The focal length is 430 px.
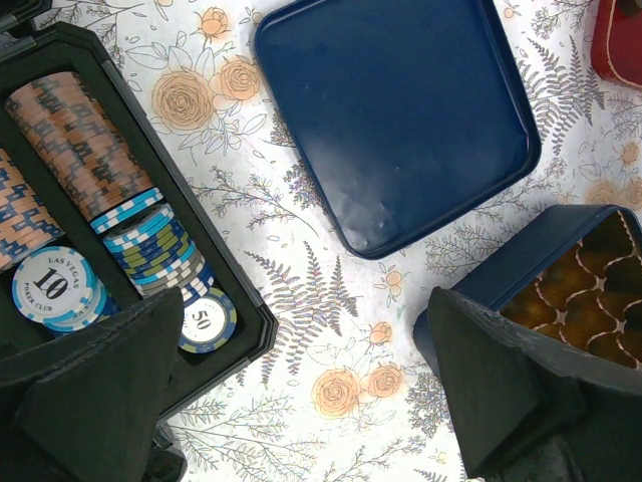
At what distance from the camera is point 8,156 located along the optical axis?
211 millimetres

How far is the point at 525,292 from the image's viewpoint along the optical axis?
0.342 m

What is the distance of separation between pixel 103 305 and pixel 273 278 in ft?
0.378

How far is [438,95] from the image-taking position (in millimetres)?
335

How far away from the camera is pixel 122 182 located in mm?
215

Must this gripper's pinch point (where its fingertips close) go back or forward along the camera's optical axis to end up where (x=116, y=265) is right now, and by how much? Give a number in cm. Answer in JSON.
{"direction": "forward", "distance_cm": 8.0}

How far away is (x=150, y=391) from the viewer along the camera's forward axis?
11.7cm

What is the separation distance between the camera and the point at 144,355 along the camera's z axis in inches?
4.44

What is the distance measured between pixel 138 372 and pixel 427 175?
0.903 ft

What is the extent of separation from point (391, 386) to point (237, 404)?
0.401ft

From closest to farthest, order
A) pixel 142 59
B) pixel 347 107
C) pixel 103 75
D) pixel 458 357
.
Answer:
pixel 458 357 → pixel 103 75 → pixel 142 59 → pixel 347 107

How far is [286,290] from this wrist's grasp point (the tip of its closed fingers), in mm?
166

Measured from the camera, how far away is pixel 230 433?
0.309 meters

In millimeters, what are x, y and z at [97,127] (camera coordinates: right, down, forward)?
(-112, -57, 213)

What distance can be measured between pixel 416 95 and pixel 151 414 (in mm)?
290

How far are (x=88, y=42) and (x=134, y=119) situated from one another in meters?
0.044

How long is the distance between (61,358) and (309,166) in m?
0.238

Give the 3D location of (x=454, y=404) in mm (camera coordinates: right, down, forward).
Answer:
(39, 47, 125)

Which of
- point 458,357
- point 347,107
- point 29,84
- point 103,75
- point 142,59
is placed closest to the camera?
point 458,357

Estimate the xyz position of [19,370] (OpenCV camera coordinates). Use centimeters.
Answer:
(-5.4, 2.3, 7.5)

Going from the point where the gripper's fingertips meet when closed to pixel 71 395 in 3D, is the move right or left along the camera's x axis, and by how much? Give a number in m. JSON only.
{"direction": "left", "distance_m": 0.042}

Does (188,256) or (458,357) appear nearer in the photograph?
(458,357)

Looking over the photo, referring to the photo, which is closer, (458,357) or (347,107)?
(458,357)

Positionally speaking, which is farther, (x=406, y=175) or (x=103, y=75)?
(x=406, y=175)

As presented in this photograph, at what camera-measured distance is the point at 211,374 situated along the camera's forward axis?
0.821 feet

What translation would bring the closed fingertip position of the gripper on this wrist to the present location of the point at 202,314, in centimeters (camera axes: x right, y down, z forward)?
(-6.5, 2.3, 10.0)

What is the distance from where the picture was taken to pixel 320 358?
324 mm
